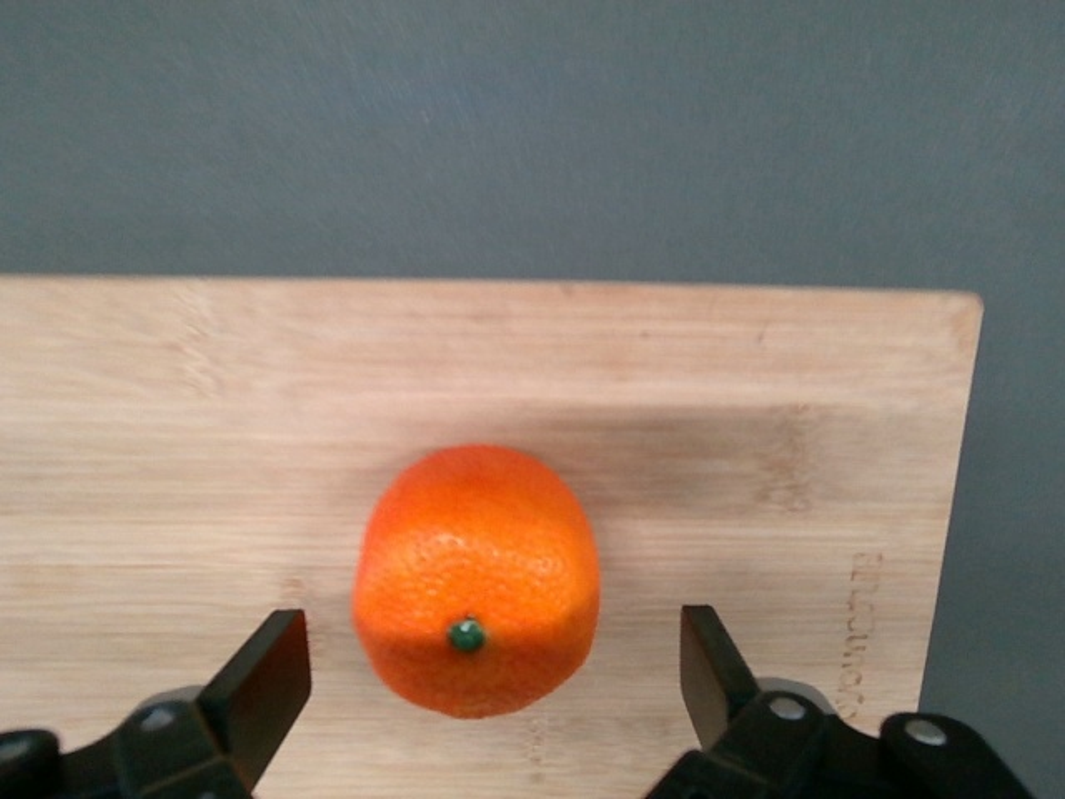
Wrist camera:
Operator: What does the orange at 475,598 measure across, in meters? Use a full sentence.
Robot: The width across the orange at 475,598 works out to 0.061 m.
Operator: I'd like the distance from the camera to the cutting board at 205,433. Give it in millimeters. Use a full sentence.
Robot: The range from the camera to the cutting board at 205,433 is 201 mm.
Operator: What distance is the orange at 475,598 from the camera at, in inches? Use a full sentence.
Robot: Relative to the camera, the orange at 475,598 sits at a depth of 5.9 in.
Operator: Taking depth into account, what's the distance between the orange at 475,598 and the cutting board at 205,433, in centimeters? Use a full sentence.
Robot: The orange at 475,598 and the cutting board at 205,433 are 11.0 cm apart.
